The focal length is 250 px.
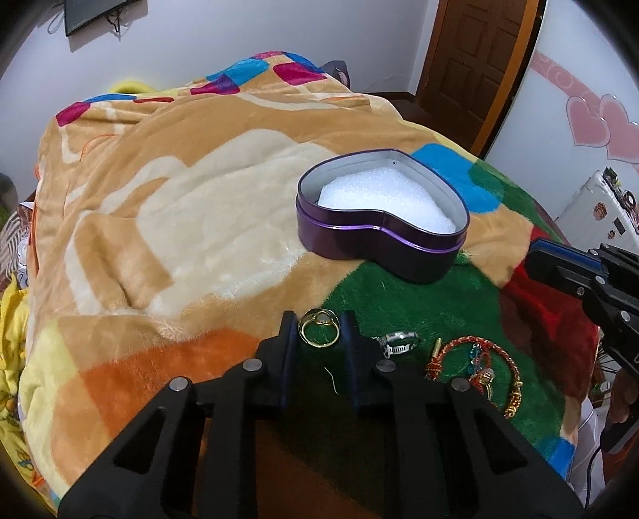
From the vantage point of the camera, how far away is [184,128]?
0.631 ft

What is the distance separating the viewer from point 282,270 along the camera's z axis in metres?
0.13

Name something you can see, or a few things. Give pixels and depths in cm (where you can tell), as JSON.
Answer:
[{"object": "wooden door", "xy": [475, 56]}, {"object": "multicoloured plush blanket", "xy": [179, 224], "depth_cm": 15.3}, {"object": "purple heart-shaped tin", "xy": [379, 224], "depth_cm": 12.1}, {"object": "gold ring", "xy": [319, 328]}, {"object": "silver ring", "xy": [398, 341]}]

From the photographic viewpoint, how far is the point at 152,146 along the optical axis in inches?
7.12

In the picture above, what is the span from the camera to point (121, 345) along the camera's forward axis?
83mm

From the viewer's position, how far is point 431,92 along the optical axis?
1.52 m

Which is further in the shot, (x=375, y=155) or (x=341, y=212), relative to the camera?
(x=375, y=155)

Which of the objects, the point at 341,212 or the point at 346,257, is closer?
the point at 341,212

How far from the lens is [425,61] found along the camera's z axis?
4.518 ft

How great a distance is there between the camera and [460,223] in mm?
121

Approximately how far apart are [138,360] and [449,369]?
6.09 inches

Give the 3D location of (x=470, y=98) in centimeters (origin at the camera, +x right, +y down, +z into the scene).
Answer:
(108.8, -115.4, 124.5)

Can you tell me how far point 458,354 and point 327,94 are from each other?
21.41 inches

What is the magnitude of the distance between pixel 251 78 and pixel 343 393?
0.66m

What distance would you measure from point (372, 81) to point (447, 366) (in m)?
2.00

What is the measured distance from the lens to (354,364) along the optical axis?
0.272ft

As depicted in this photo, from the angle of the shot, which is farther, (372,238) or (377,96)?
(377,96)

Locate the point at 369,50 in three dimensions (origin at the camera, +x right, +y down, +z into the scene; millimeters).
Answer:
(340, -1441, 1226)
